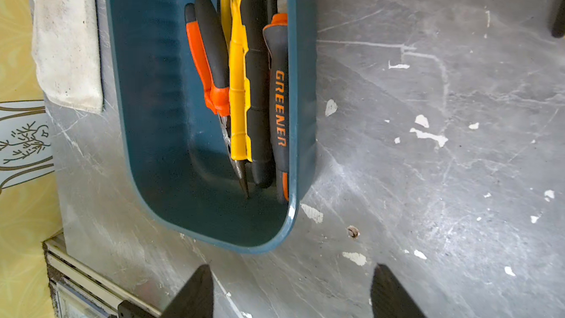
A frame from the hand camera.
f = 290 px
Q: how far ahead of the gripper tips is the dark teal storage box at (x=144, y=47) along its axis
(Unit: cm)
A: 18.4 cm along the approach axis.
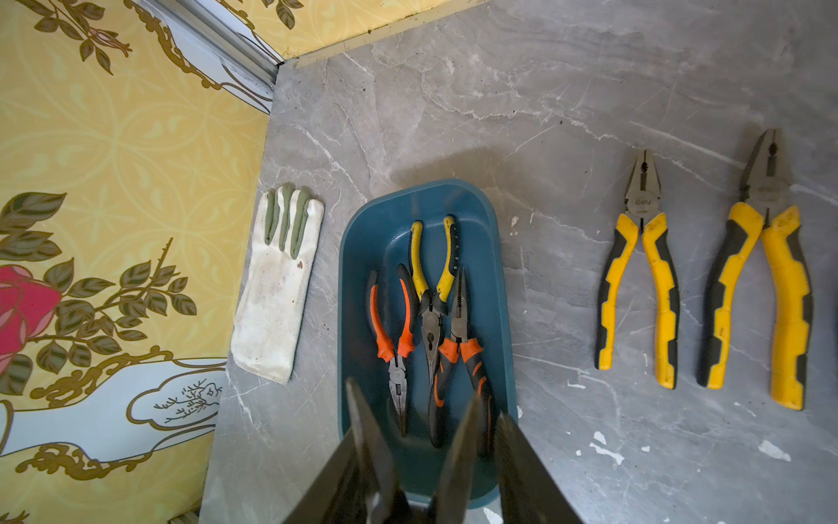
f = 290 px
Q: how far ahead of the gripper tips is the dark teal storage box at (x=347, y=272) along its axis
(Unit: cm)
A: 20.1 cm along the approach axis.
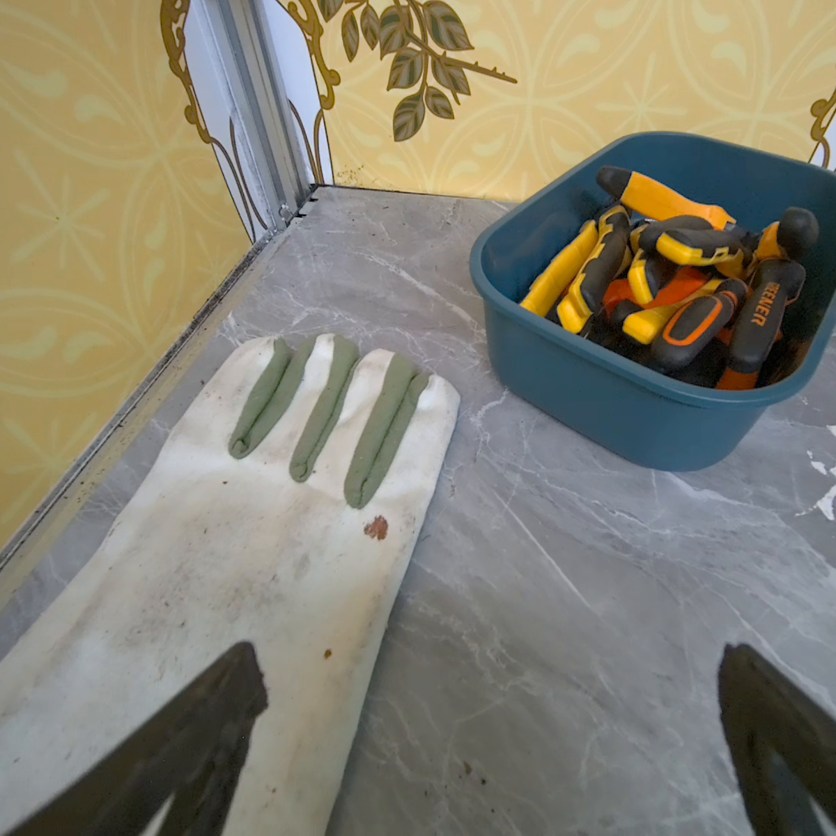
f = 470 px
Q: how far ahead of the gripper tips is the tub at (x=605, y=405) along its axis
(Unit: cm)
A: 12.5 cm along the approach axis.
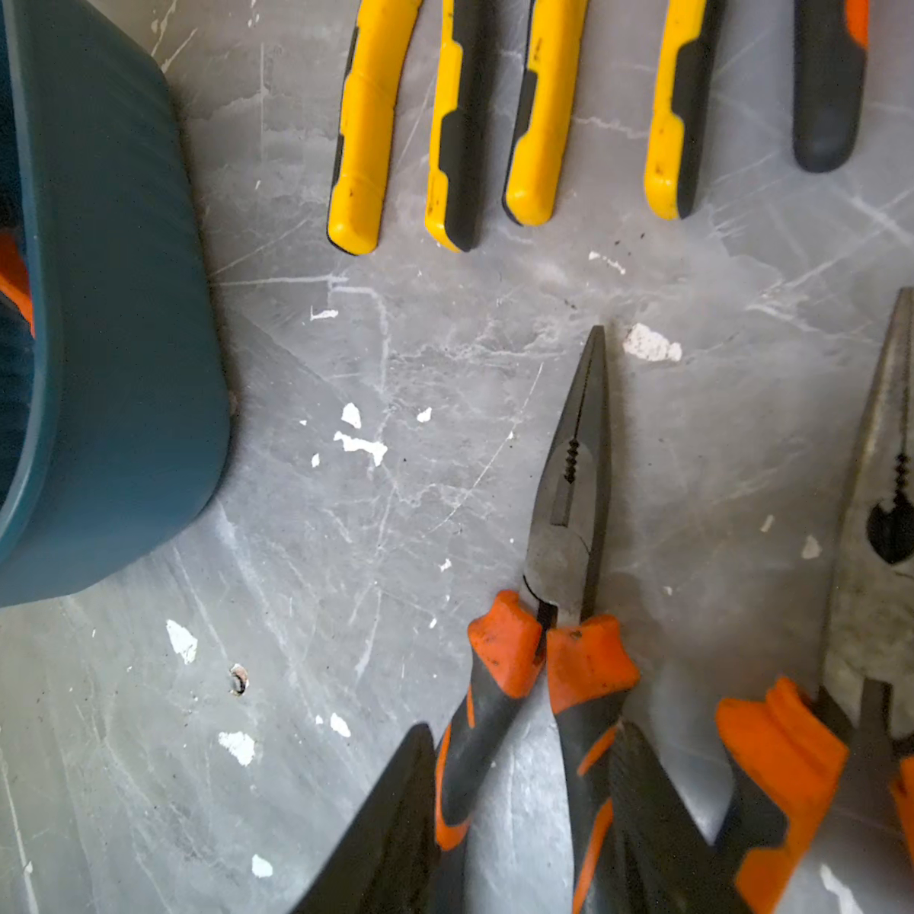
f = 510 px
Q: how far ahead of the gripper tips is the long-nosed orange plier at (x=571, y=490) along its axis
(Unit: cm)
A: 4.8 cm along the approach axis.
